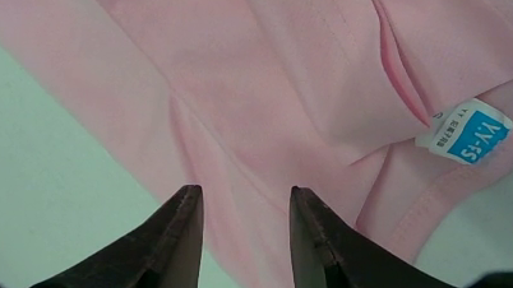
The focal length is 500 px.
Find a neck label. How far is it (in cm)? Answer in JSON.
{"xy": [465, 133], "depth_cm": 18.0}
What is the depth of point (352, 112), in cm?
19.1
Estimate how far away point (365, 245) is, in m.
0.10
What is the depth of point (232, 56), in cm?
21.4
